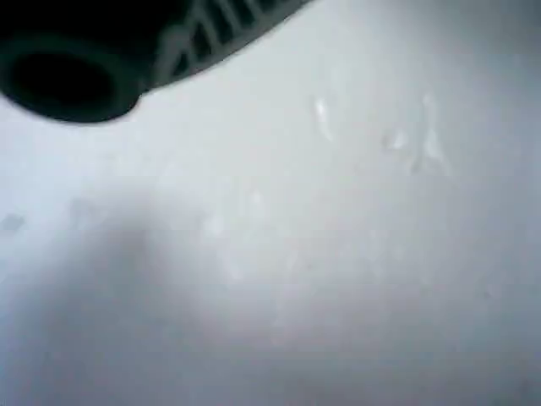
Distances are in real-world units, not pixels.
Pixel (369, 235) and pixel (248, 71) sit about 0.035 metres from each other.
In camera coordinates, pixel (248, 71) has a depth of 0.066 metres.
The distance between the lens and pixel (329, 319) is 0.062 metres.
